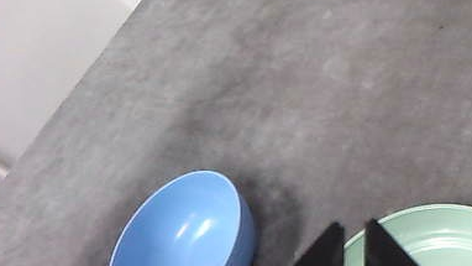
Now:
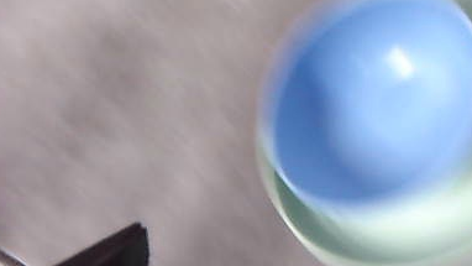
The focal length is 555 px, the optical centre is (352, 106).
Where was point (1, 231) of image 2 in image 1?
out of view
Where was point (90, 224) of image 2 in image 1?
out of view
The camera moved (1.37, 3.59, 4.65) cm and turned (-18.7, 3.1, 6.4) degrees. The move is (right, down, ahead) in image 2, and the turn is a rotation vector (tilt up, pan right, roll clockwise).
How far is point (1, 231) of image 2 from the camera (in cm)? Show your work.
In image 1: out of view, so can't triangulate
Depth by eye ≈ 50.0 cm
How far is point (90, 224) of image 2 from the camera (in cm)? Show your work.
In image 1: out of view, so can't triangulate
Depth by eye ≈ 44.9 cm
